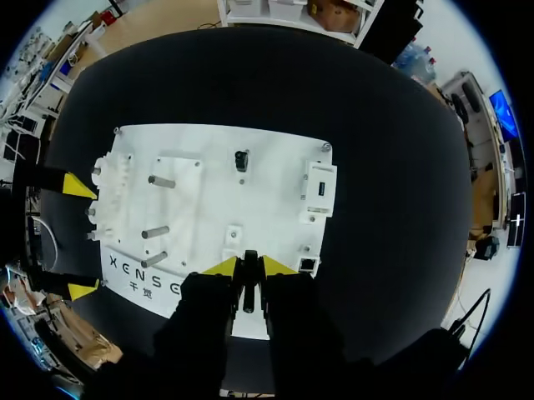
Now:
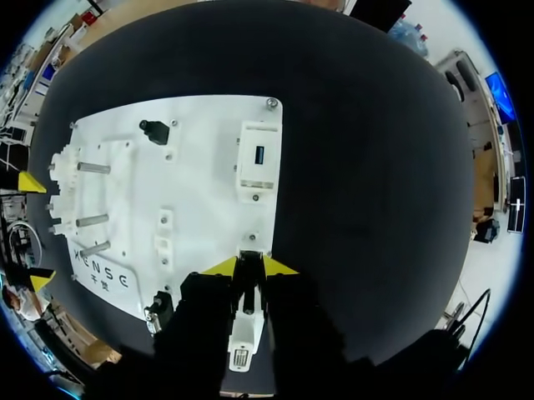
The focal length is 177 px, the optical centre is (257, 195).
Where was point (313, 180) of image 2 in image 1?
[350, 207]
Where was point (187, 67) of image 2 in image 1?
[249, 100]
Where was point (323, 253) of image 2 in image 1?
[353, 261]
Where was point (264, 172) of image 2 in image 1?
[324, 202]
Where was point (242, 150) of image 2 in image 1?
[309, 184]
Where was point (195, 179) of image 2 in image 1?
[265, 202]
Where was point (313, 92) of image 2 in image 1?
[352, 137]
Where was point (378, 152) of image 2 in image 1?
[395, 186]
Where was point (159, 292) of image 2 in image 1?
hidden
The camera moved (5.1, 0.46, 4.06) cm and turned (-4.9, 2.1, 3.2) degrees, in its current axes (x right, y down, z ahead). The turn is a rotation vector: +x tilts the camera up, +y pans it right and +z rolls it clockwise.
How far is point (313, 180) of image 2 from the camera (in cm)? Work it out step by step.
Same point in image 1: (350, 207)
Lens distortion: too large to triangulate
Depth by eye ≈ 14.0 cm
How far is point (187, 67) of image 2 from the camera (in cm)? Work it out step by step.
Same point in image 1: (249, 100)
Lens distortion: too large to triangulate
Depth by eye ≈ 13.9 cm
